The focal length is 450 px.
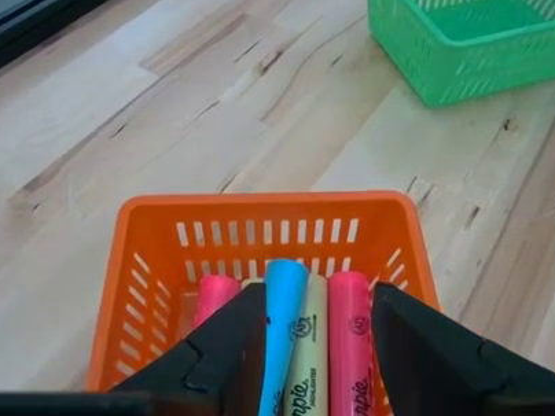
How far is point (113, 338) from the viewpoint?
0.476 ft

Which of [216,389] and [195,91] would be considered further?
[195,91]

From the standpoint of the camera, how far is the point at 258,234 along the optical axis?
183mm

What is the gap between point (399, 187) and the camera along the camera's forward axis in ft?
0.812

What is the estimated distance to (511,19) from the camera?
336 millimetres

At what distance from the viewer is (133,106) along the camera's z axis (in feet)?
0.932

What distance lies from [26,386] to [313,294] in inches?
5.08

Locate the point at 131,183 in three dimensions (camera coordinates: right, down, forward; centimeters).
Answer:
(-8.1, -1.4, 24.9)

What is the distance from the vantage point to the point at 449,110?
0.926ft

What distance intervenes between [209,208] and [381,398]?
0.100 metres

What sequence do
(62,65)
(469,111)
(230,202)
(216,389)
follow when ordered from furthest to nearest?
(62,65)
(469,111)
(230,202)
(216,389)

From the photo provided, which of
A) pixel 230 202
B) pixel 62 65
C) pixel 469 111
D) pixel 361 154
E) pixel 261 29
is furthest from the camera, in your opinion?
pixel 261 29

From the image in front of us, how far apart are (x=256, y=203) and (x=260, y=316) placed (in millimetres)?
89

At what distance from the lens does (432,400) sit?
0.073 metres

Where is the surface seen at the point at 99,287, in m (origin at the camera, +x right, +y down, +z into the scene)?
(-0.086, 0.038, 0.213)

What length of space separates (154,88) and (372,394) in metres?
0.227

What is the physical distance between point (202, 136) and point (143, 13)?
138mm

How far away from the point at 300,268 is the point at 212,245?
0.038m

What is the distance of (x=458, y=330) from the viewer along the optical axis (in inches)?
3.05

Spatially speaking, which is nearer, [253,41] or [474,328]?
[474,328]

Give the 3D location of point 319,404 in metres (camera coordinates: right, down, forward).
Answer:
(0.016, 0.074, 0.164)

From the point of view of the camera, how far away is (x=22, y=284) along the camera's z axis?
21.4cm

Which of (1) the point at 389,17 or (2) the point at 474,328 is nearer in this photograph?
(2) the point at 474,328
